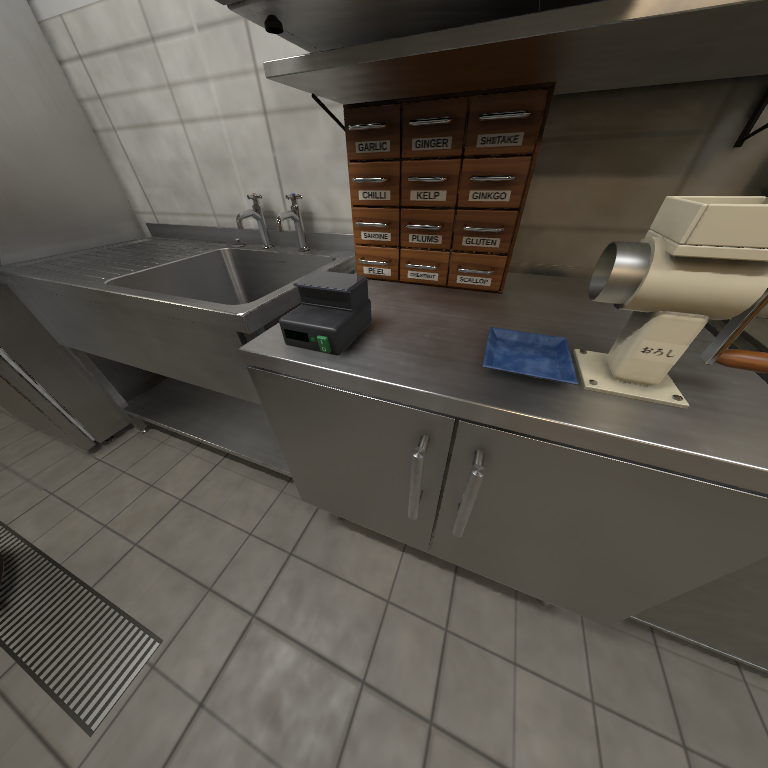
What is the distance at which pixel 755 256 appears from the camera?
284mm

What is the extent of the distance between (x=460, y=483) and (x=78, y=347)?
1.527 m

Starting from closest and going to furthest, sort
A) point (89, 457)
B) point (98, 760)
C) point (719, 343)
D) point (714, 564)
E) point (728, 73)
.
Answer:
1. point (719, 343)
2. point (714, 564)
3. point (728, 73)
4. point (98, 760)
5. point (89, 457)

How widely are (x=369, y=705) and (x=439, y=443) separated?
825 mm

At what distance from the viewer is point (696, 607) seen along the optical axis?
660 mm

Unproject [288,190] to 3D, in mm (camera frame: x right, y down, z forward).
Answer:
(-361, -732, 1018)

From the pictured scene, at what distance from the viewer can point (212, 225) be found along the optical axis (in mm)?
1239

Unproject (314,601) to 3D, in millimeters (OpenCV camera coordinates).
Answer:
(-237, 743, 920)

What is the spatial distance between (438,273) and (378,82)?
1.306ft

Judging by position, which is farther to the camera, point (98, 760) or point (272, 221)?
point (272, 221)

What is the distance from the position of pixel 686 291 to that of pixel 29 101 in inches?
81.10

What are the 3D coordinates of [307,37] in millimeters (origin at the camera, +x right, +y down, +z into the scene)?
(-119, -541, 420)

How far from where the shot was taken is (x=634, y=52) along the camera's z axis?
0.409 m

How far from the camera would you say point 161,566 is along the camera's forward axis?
3.319 ft

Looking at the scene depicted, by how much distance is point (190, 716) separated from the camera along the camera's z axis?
73.1 cm

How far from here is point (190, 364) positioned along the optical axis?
0.831 metres

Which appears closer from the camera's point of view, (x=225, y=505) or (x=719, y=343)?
(x=719, y=343)

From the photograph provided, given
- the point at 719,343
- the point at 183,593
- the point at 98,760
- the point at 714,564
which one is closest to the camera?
the point at 719,343

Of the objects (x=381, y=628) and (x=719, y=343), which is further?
(x=381, y=628)

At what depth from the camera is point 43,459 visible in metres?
1.407

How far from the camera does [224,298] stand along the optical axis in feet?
3.949

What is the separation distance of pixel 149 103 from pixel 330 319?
1.328 meters

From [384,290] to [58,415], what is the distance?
1.656 metres
